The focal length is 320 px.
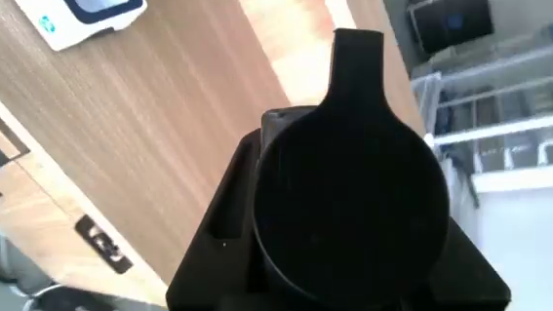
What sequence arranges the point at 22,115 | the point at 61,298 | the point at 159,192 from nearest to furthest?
1. the point at 22,115
2. the point at 159,192
3. the point at 61,298

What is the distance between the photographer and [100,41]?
0.413 meters

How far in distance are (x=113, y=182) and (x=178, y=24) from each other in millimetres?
271

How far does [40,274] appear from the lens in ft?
3.032

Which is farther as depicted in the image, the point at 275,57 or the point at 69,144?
the point at 275,57

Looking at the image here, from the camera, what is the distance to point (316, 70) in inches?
26.39

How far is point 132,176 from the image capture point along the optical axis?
422mm

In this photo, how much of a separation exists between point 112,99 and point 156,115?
6.2 cm

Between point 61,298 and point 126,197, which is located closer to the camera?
point 126,197

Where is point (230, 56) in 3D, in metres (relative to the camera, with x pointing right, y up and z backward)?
(-0.085, 0.185, -0.593)

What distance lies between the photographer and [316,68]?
0.667 meters

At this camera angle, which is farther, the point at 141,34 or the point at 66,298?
the point at 66,298

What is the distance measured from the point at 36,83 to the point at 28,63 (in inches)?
0.85

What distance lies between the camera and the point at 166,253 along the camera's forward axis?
44.4 centimetres

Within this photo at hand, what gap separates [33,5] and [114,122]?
14.6 cm

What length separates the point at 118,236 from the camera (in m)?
0.407

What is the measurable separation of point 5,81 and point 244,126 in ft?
1.128

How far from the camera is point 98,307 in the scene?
3.346 ft

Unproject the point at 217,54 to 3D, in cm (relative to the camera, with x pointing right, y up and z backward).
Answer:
(-10.6, 18.1, -56.8)

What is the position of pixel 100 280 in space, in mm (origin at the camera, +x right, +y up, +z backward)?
(-375, -267, -683)

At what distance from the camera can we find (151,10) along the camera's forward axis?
1.567 ft

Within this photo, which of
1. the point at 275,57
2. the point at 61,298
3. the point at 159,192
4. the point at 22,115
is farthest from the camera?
the point at 61,298

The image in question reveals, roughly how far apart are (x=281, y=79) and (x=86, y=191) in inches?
18.10
